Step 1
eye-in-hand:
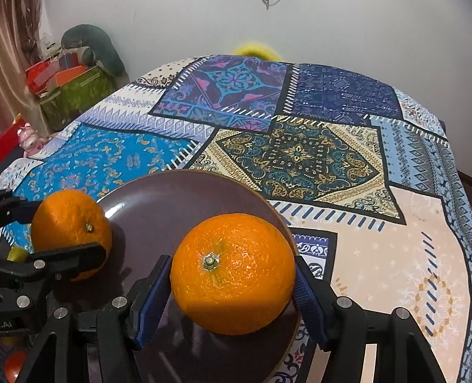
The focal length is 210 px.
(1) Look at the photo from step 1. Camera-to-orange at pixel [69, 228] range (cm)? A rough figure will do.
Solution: Looks like 10 cm.
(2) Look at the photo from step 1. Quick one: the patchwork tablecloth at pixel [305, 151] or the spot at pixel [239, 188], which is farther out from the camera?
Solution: The patchwork tablecloth at pixel [305, 151] is farther.
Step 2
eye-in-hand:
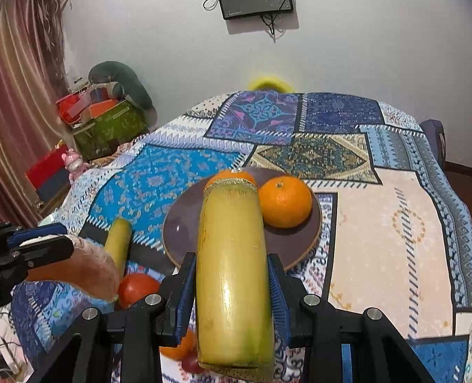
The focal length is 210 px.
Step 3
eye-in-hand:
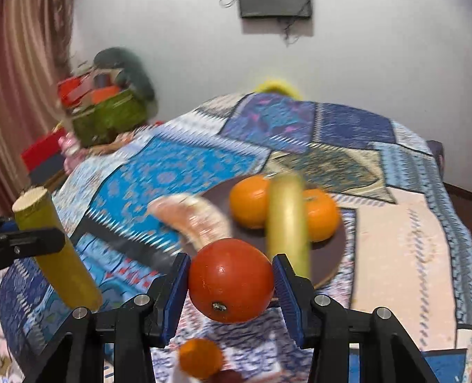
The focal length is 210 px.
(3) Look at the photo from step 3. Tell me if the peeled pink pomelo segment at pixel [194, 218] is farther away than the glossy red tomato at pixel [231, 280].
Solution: Yes.
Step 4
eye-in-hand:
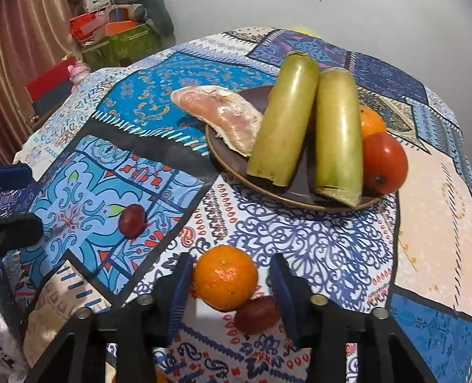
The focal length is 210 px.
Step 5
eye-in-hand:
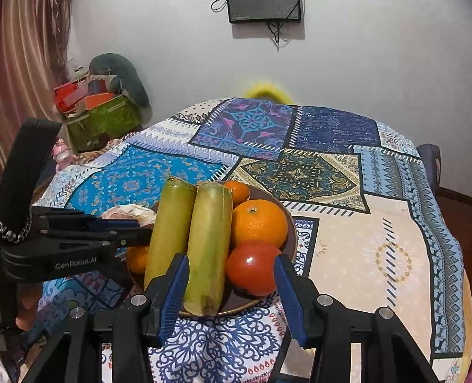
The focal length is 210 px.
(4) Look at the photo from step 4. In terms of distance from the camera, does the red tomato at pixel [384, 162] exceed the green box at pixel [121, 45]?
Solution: No.
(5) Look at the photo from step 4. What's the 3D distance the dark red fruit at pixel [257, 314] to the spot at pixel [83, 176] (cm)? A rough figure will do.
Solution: Close to 20 cm.
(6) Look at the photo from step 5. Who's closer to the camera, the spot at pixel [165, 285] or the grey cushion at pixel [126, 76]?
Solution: The spot at pixel [165, 285] is in front.
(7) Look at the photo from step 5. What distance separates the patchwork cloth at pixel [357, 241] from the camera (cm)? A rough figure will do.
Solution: About 23 cm.
